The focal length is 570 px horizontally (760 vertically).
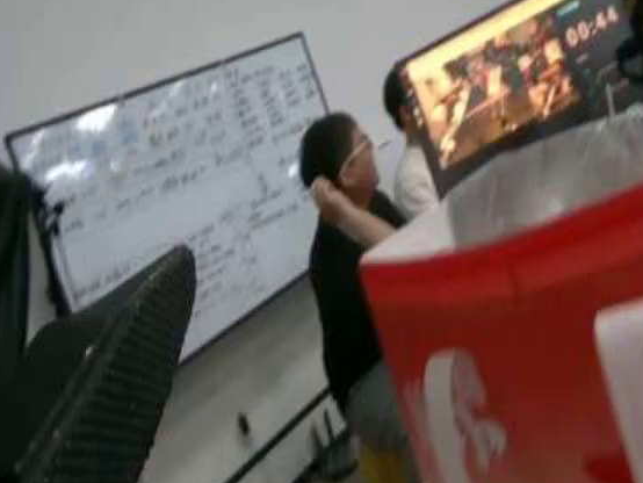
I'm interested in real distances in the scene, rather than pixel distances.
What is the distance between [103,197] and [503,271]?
244.4cm

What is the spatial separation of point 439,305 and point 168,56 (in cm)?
270.6

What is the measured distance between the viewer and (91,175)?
2459mm

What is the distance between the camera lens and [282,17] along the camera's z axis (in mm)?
3112

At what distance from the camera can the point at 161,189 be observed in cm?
259.9

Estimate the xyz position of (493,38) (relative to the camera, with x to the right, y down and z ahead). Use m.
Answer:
(0.470, -0.413, 1.474)

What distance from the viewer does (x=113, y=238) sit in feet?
8.096

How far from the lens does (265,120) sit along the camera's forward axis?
9.603ft

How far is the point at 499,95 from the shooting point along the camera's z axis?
4.782ft

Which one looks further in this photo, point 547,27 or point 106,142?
point 106,142

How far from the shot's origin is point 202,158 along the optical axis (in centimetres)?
272.3

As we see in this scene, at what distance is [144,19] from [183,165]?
1.894 ft

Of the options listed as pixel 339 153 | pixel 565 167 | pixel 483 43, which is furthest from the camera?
pixel 339 153

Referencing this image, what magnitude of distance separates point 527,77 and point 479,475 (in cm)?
133.7

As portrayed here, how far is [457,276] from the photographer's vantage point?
261 mm

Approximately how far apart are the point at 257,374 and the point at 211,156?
86.3 cm

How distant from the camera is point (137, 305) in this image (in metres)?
0.100

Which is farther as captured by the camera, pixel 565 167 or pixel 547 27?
pixel 547 27

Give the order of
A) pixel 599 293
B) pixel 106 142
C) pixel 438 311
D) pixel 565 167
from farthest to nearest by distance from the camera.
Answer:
pixel 106 142 → pixel 565 167 → pixel 438 311 → pixel 599 293

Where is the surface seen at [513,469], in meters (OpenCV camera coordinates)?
(0.094, 0.084, 0.273)

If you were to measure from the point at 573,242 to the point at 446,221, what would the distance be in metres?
0.237

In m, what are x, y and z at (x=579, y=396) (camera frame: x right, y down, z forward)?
(0.111, 0.050, 0.235)
